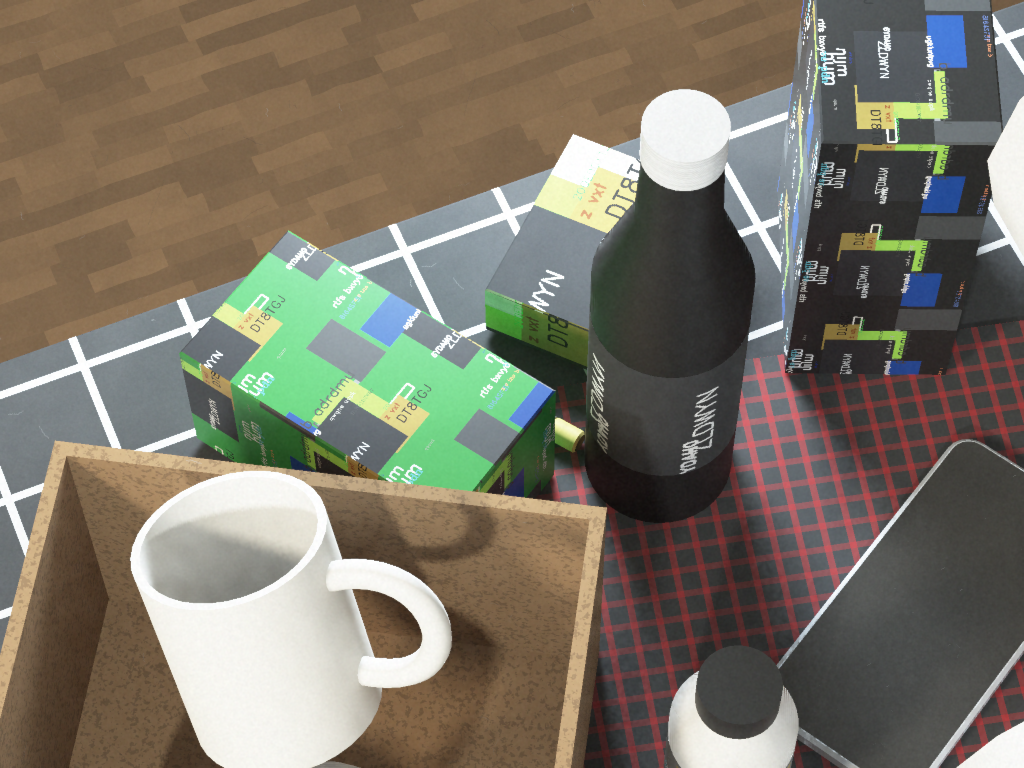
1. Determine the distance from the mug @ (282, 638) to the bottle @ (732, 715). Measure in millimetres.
162 mm
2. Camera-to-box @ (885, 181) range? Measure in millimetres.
1026 mm
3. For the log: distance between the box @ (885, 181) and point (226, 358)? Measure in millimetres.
262 mm
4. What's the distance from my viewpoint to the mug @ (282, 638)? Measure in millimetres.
909 mm
